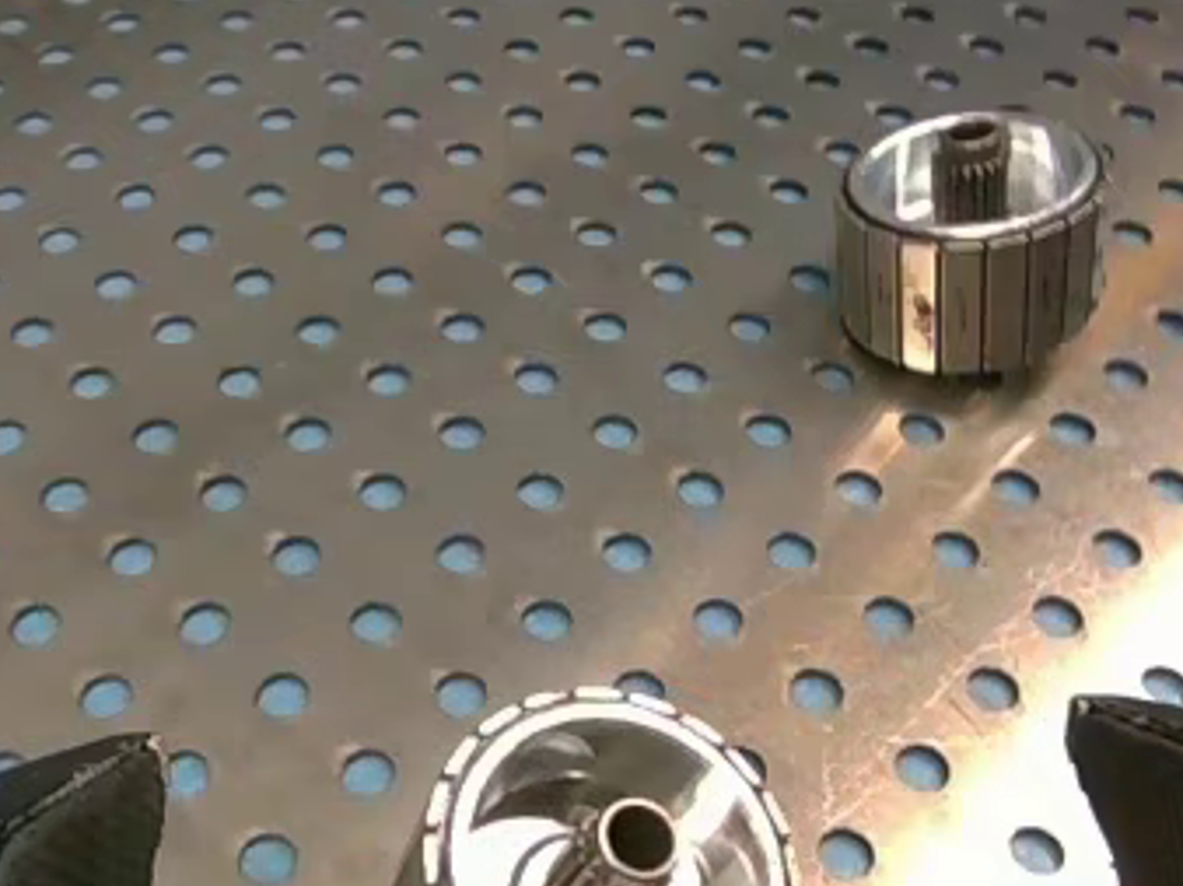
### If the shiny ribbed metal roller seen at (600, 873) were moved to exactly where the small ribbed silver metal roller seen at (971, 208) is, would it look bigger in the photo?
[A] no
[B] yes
[A]

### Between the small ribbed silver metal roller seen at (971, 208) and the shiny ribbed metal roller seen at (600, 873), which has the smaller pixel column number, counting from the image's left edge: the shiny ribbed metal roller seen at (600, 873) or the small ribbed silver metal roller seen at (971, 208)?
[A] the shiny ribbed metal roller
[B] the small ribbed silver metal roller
[A]

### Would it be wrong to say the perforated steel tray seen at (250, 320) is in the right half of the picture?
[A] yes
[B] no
[A]

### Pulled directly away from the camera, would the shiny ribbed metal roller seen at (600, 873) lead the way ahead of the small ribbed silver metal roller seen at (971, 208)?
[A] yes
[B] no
[B]

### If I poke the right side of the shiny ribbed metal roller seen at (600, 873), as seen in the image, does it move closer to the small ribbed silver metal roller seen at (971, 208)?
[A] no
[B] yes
[A]

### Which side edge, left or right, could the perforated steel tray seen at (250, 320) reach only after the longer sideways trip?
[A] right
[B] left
[A]

